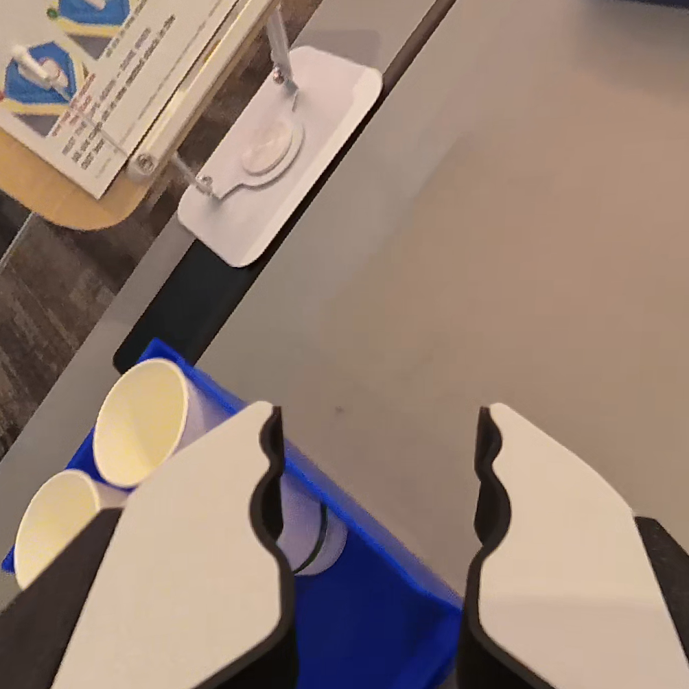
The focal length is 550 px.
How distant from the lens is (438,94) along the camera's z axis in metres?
0.517

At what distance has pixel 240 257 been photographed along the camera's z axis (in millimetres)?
568

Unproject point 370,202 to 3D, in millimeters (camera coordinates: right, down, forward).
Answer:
(26, -116, 509)

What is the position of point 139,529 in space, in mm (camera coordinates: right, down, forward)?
(-32, 30, 86)

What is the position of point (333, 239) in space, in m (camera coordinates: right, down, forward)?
(-0.007, -0.086, 0.516)

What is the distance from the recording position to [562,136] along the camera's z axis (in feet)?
1.406

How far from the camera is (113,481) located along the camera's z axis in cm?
36.5

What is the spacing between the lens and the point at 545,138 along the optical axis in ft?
1.435

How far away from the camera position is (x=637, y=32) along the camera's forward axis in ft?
1.413

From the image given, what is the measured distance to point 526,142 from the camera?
0.445m

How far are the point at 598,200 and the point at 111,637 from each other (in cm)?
40.5

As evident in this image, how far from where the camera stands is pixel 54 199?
0.443 meters

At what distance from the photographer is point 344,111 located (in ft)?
1.875
